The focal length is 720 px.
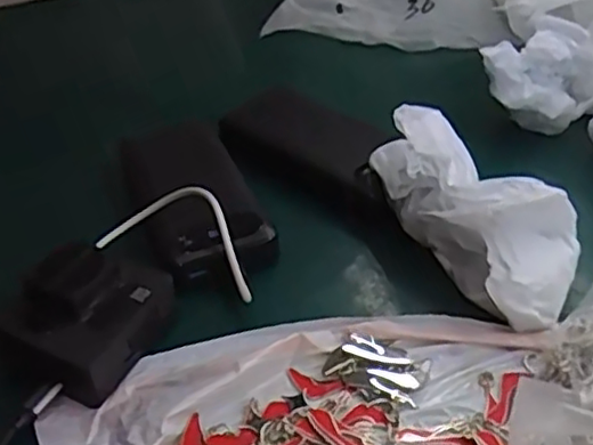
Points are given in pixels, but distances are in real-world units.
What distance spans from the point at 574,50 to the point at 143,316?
0.364 m

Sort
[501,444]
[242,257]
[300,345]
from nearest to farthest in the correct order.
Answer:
[501,444]
[300,345]
[242,257]

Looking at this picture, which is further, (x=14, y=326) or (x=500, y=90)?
(x=500, y=90)

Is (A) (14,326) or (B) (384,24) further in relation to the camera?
(B) (384,24)

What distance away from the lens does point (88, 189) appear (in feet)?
3.217

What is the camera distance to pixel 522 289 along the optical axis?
0.379 m

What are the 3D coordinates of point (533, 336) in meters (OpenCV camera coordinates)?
(0.127, 0.061, 0.394)

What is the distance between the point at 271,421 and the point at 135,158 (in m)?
0.718

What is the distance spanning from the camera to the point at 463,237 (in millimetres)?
426

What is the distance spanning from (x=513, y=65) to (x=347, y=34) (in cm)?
19.5

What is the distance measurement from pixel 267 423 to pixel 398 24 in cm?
45.1

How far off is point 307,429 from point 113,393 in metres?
0.107

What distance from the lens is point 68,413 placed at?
37.0 cm

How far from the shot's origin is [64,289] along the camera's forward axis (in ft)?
1.233

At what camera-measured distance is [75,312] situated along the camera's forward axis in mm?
372

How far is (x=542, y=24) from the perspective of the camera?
53.9 cm

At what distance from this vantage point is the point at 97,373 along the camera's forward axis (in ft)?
1.205

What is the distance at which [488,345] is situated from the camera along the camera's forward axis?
1.298 feet

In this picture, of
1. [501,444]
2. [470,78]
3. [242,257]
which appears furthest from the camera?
[470,78]

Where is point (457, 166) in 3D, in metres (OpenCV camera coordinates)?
(0.092, -0.032, 0.417)

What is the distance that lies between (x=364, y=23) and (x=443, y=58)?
0.268 ft

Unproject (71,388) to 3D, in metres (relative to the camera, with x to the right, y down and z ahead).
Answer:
(-0.118, 0.087, 0.373)

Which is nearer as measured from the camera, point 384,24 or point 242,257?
point 242,257
